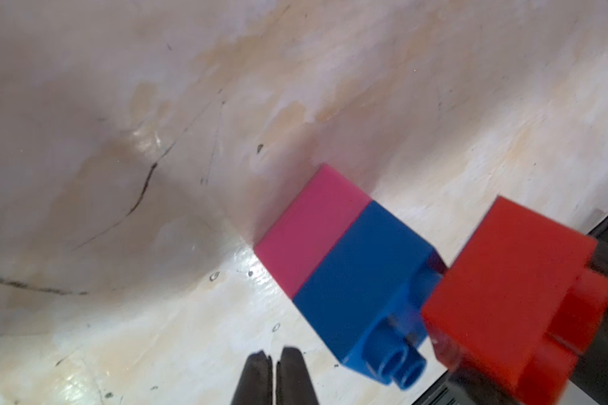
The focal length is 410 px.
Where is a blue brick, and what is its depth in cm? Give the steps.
Location: (360, 299)
Endpoints: (338, 359), (429, 244)
Apparent size = √((429 − 338)² + (359 − 244)²) = 147 px
Physical size ≈ 3.1 cm
Depth = focal length × physical size / apparent size = 410 × 3.1 / 147 = 8.6 cm
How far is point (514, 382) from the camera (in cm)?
7.5
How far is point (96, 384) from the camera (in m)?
0.104
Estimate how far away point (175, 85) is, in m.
0.083
